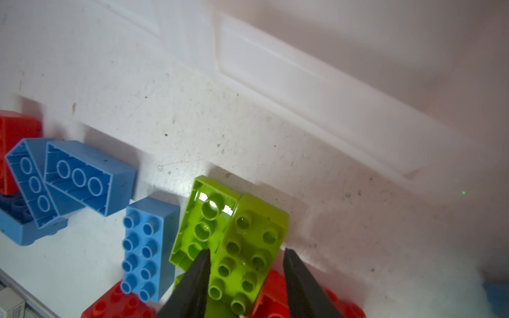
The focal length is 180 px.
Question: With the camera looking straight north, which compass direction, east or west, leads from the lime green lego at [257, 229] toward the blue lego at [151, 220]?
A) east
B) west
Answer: B

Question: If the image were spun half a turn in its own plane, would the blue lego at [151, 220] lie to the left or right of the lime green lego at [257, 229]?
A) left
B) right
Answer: B

